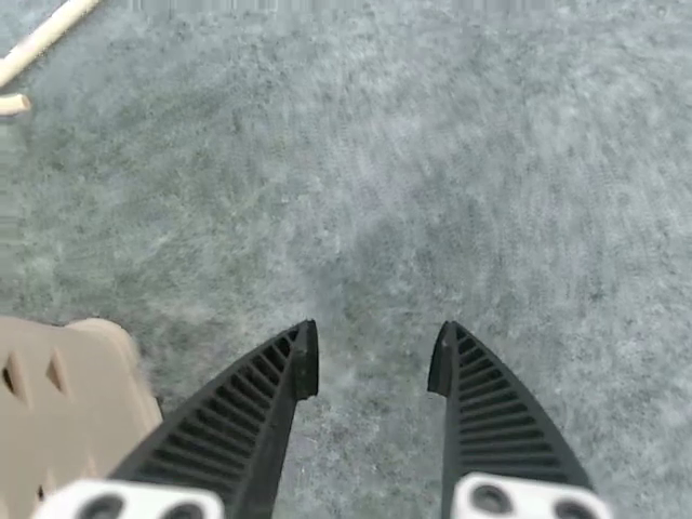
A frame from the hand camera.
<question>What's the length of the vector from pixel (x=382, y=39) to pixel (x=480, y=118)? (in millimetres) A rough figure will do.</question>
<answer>~50 millimeters</answer>
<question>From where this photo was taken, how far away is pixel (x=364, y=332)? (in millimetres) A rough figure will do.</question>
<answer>~170 millimeters</answer>
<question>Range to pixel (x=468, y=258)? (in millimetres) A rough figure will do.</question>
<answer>~176 millimeters</answer>
